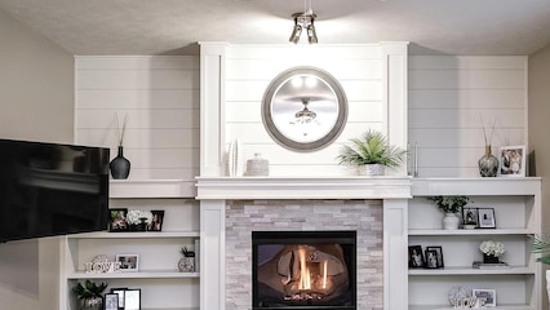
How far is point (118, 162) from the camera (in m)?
4.816
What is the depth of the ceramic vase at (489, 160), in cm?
489.8
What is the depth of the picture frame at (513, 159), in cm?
493.8
